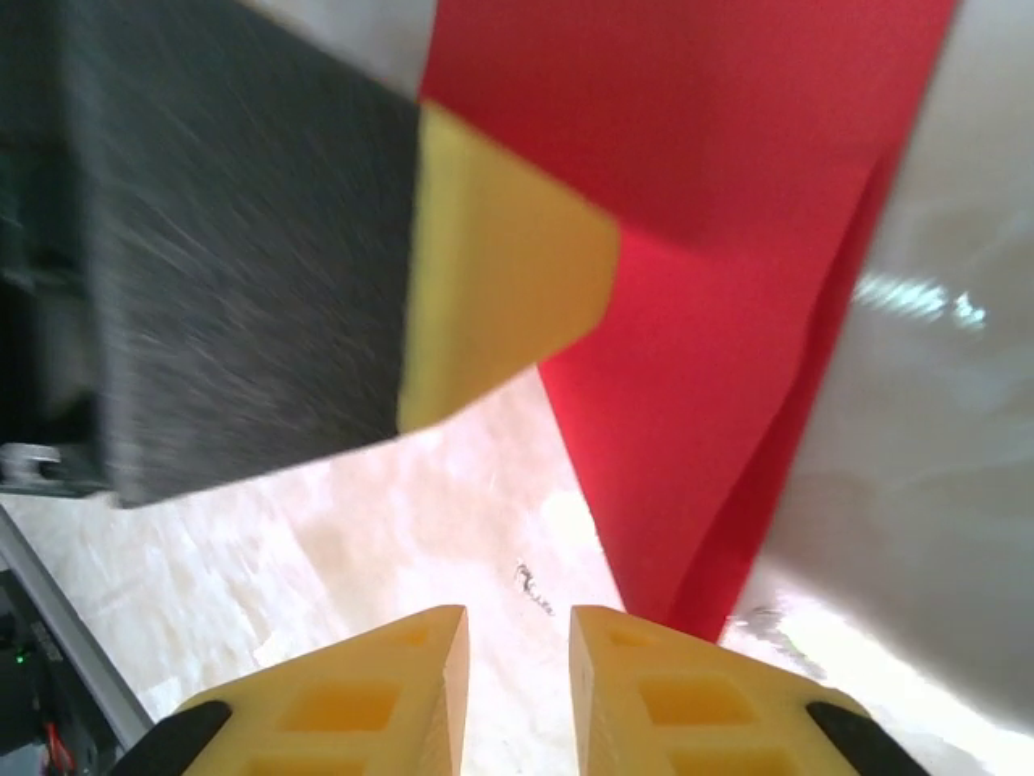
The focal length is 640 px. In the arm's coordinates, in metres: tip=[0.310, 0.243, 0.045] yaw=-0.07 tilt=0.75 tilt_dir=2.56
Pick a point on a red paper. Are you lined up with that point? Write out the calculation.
Red paper: pixel (737, 128)
Where the gripper would land, going straight down: (638, 564)
Error right in the picture ≈ 0.018 m
Error up in the picture ≈ 0.075 m
Picture right, in the arm's axes = (cos(yaw), sin(yaw)) = (cos(-0.07), sin(-0.07)) = (0.998, -0.070)
Picture up, in the arm's axes = (-sin(yaw), cos(yaw)) = (0.070, 0.998)
Move = error right × picture right + error up × picture up = 0.018 × (0.998, -0.070) + 0.075 × (0.070, 0.998) = (0.023, 0.074) m
Target = tip + move = (0.310, 0.243) + (0.023, 0.074) = (0.333, 0.317) m
Length of the move = √(0.023² + 0.074²) = 0.077 m
Lined up (within 0.02 m)? 0.077 ≥ 0.02, so no
